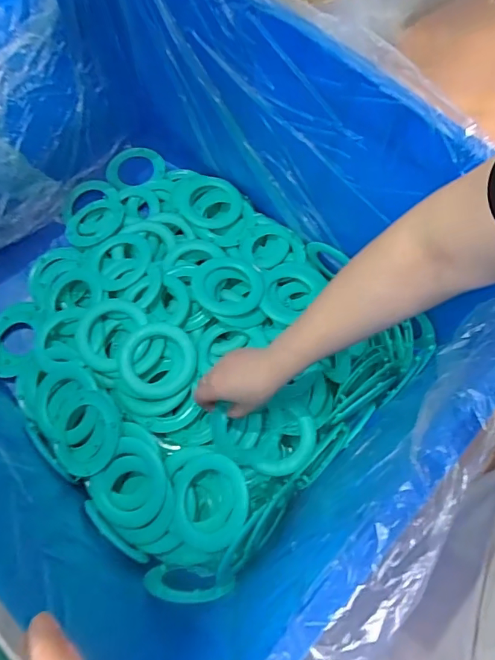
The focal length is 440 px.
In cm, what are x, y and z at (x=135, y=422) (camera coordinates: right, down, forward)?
(-14.9, 12.4, 59.7)

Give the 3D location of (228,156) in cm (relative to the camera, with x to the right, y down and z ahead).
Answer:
(-3.0, -27.8, 69.5)

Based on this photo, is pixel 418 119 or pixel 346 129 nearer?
pixel 418 119

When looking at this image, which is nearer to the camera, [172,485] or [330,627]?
[330,627]

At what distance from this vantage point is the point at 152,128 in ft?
2.594

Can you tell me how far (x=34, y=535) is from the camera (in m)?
0.392

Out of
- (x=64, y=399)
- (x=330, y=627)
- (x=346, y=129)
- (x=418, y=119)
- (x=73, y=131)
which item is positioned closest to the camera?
(x=330, y=627)

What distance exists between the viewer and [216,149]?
704mm

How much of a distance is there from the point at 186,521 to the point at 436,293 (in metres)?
0.388

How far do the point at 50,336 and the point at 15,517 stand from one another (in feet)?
1.130

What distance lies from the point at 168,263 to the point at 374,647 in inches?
21.58

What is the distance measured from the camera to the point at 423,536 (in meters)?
0.287

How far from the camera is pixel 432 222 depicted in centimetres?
33.6

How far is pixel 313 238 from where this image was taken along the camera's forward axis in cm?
68.4

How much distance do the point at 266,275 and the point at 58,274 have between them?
0.335 meters

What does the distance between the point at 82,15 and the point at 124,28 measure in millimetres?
56

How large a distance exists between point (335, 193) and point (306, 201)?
0.237 feet

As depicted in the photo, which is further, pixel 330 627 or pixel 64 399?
pixel 64 399

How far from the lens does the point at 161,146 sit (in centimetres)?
82.0

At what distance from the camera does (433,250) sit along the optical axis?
0.347 metres

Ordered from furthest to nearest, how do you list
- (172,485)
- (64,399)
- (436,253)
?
(64,399), (172,485), (436,253)

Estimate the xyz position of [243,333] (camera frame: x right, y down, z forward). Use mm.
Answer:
(-5, 4, 645)

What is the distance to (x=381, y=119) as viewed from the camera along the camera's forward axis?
1.447ft
